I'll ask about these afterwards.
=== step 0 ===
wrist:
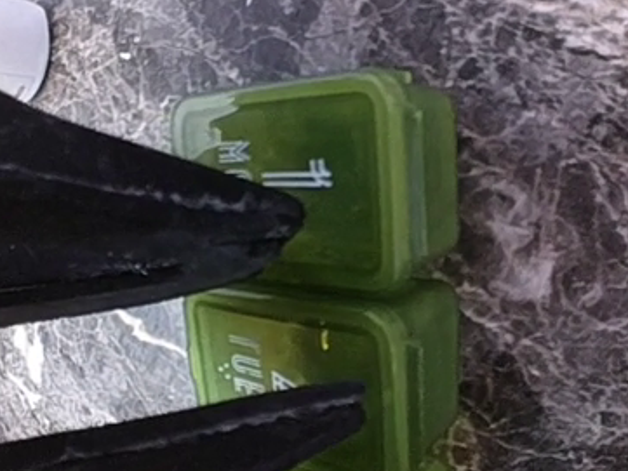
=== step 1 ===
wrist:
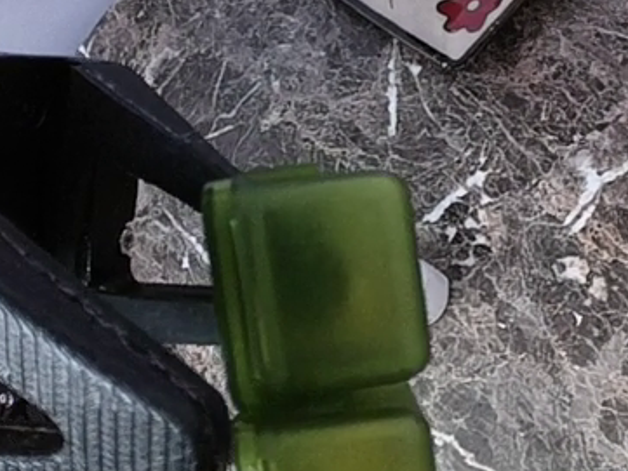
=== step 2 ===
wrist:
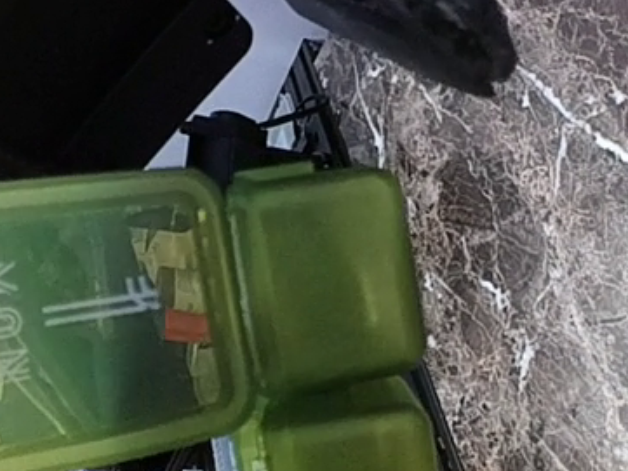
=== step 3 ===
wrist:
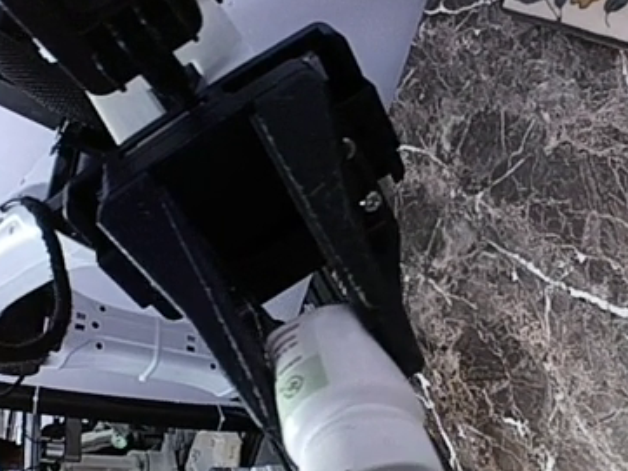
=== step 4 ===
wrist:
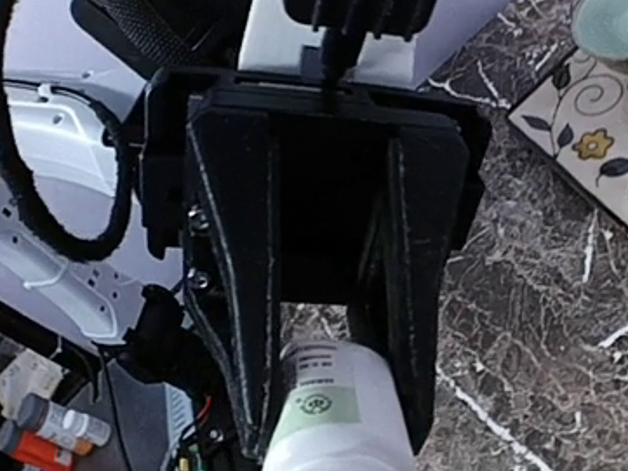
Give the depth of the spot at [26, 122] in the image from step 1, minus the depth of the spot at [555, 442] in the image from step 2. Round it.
-7 inches

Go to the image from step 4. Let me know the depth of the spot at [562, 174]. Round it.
18 inches

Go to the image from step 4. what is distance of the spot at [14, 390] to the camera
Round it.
36 inches

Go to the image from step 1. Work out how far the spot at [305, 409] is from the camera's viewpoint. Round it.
3 inches

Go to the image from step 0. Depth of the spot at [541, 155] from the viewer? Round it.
3 inches

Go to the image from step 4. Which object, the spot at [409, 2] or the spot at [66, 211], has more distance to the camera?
The spot at [66, 211]

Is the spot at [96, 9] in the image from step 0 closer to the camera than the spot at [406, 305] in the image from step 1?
No

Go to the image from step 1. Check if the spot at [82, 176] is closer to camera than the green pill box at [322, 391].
No

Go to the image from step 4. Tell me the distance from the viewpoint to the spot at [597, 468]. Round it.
13 inches

